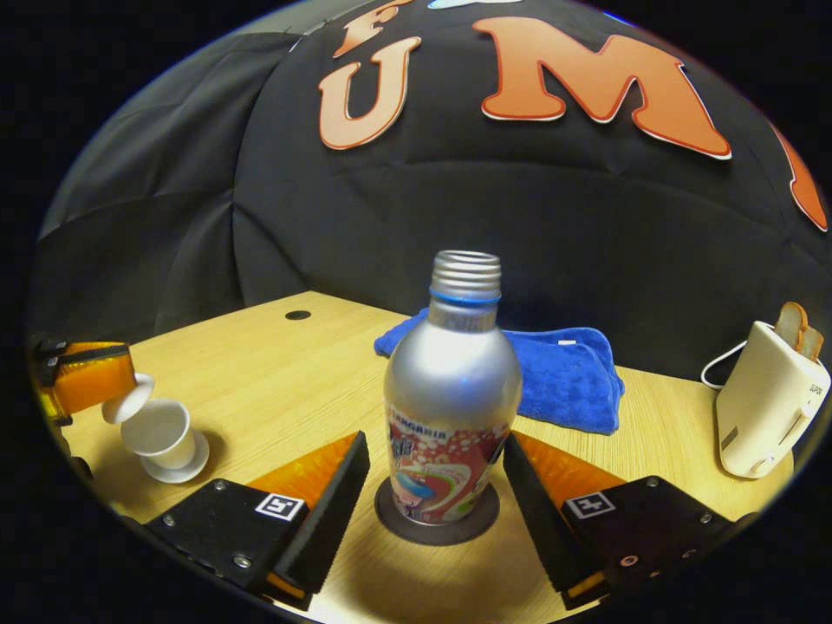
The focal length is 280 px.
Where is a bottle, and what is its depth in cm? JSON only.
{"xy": [451, 375], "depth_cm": 9.3}
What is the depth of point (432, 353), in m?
0.097
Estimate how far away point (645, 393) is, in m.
0.288
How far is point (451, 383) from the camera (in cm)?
9.3
